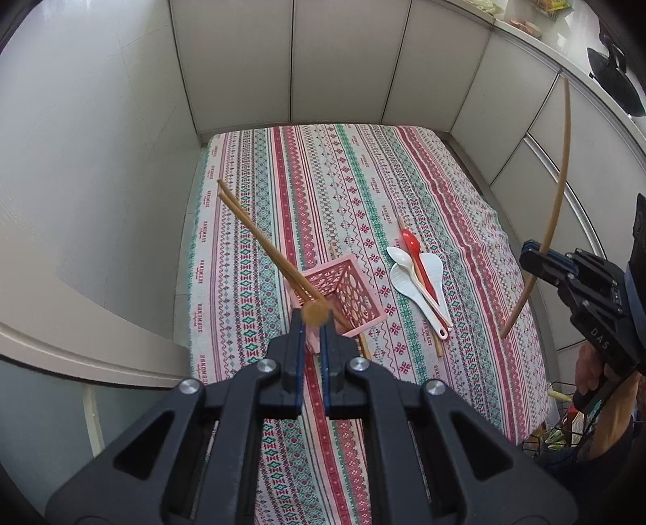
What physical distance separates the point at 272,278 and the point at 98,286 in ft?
1.00

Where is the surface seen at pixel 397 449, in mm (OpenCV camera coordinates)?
(20, 45, 42)

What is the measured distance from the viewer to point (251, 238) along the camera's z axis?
374 millimetres

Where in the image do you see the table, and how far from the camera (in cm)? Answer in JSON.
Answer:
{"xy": [323, 181], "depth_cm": 44.8}

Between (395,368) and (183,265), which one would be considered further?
(183,265)

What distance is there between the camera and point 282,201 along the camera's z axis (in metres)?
0.41

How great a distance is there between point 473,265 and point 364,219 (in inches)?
8.74

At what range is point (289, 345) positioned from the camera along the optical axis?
9.0cm

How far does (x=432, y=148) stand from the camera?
1.801 ft

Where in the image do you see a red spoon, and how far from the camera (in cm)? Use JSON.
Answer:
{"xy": [416, 252], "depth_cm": 37.2}

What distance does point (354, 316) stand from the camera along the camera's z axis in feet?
0.95

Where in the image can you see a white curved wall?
[101,161]

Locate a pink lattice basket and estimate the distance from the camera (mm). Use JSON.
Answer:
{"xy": [347, 291], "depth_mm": 295}

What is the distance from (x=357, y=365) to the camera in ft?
0.25

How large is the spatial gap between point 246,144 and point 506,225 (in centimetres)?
110.9

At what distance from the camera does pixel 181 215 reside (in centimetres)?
72.3

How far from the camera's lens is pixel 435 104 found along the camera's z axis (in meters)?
0.92

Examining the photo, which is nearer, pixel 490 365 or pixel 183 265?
pixel 490 365

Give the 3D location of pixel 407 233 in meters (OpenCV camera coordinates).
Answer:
(0.156, -0.038, 0.383)

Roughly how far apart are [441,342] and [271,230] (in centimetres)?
31.0

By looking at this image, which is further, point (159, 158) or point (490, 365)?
point (159, 158)
